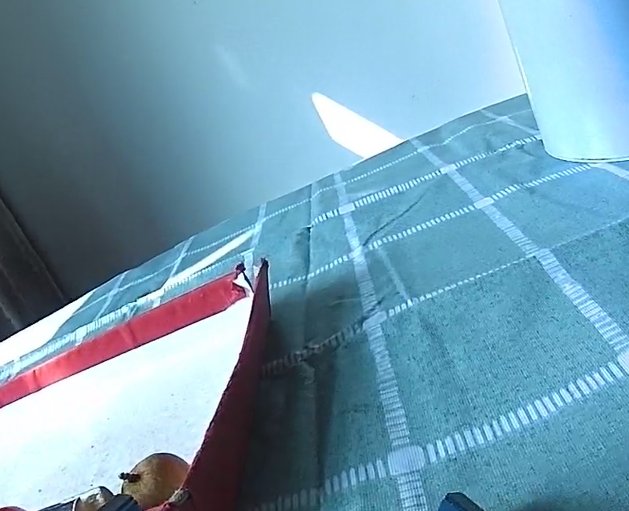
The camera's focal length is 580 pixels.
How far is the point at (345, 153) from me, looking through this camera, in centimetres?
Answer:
109.6 centimetres
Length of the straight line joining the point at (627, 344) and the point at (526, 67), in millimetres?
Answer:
268 millimetres
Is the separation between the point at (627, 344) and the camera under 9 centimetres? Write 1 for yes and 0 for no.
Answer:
0
